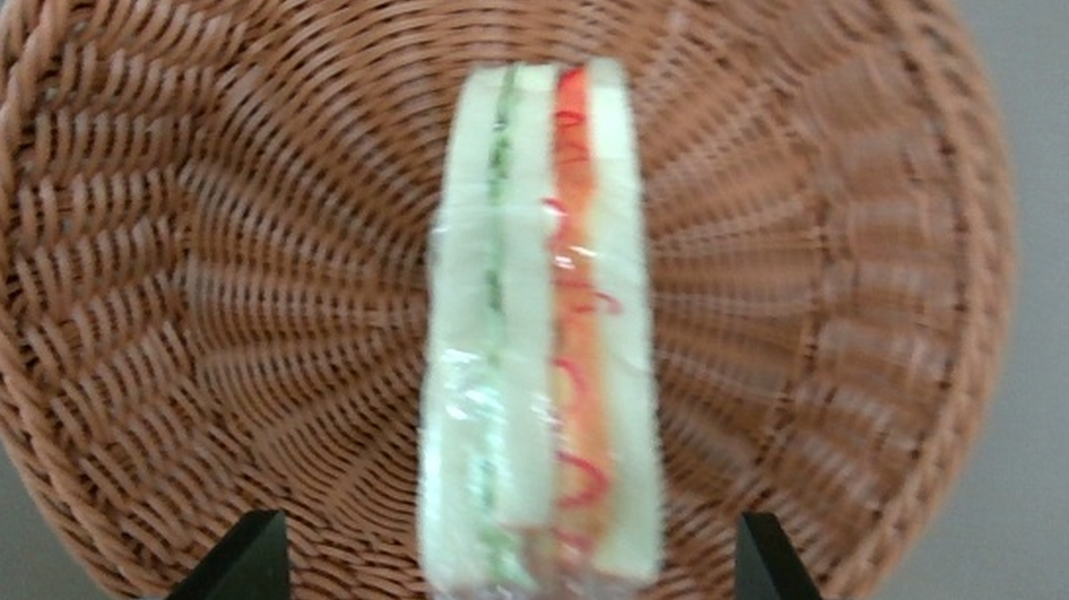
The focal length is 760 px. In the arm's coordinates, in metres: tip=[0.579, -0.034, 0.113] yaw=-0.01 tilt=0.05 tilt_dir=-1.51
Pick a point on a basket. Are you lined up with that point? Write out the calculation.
Basket: at (236, 44)
Where the gripper would land: (517, 524)
Gap right in the picture ≈ -0.089 m
Gap up in the picture ≈ 0.108 m
Picture right, in the arm's axes = (cos(yaw), sin(yaw)) = (cos(-0.01), sin(-0.01)) = (1.000, -0.010)
Picture up, in the arm's axes = (-sin(yaw), cos(yaw)) = (0.010, 1.000)
Move = gap right × picture right + gap up × picture up = -0.089 × (1.000, -0.010) + 0.108 × (0.010, 1.000) = (-0.088, 0.109) m
Target = tip + move = (0.579, -0.034) + (-0.088, 0.109) = (0.491, 0.075) m
Distance to move = √((-0.088)² + 0.109²) = 0.140 m
Lined up (within 0.02 m)? 0.140 ≥ 0.02, so no
